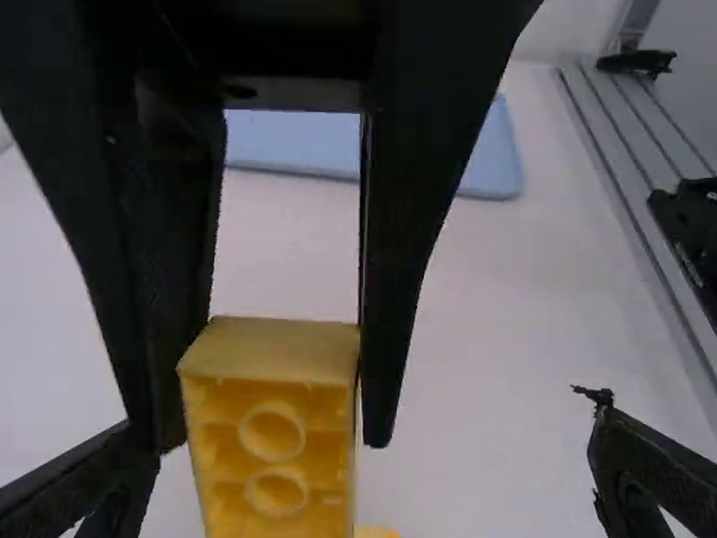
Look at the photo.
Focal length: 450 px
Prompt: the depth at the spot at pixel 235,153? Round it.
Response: 50 cm

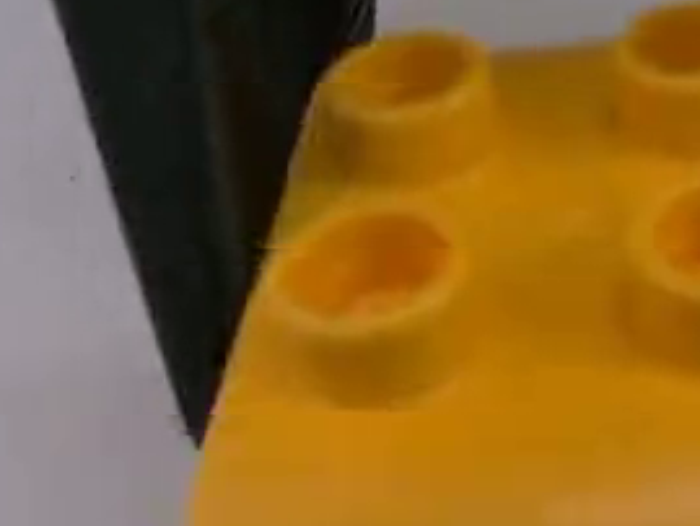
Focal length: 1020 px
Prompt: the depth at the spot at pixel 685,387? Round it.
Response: 4 cm

